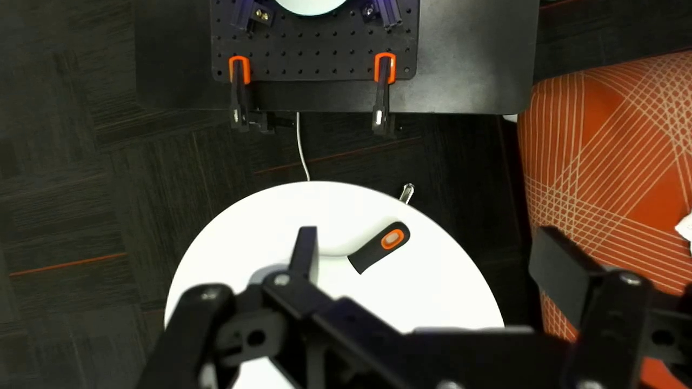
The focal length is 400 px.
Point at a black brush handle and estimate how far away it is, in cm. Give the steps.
Pixel: (378, 249)
Opposite edges: (353, 267), (407, 226)
Size in pixels = √((407 - 353)² + (267 - 226)²) = 68 px
Real size ≈ 10.4 cm
Depth = focal length · real size / size in pixels = 400 · 10.4 / 68 = 61.2 cm
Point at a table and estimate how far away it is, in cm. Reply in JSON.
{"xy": [232, 243], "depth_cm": 67.8}
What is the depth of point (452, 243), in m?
0.62
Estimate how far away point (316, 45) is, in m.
0.60
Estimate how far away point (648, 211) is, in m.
0.81
